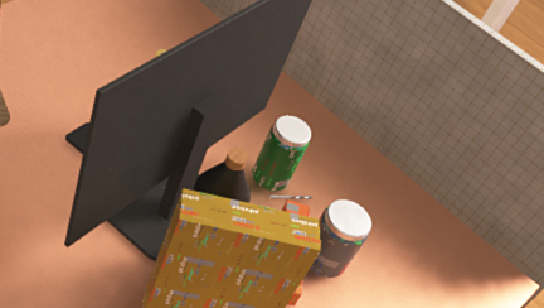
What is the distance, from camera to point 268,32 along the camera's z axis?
1282mm

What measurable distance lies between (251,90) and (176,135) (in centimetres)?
21.2

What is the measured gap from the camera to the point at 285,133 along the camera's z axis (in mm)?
1447

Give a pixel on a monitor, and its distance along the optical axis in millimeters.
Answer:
(180, 116), 1200 millimeters

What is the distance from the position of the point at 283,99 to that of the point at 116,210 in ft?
2.050

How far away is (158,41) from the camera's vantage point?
1.746 meters

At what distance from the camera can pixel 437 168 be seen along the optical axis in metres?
1.712

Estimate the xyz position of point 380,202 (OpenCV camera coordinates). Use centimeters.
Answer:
(22.1, 10.0, 161.5)

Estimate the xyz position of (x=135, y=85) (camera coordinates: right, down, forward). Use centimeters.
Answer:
(-17.9, -9.1, 100.2)

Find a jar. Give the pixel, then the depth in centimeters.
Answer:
[281,153], 145.8 centimeters

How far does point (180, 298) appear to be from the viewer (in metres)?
1.175

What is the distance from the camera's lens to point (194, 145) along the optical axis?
125.4 cm

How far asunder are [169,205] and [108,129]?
365 millimetres

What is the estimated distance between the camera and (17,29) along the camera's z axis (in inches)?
63.87

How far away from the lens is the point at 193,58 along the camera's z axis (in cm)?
110.1
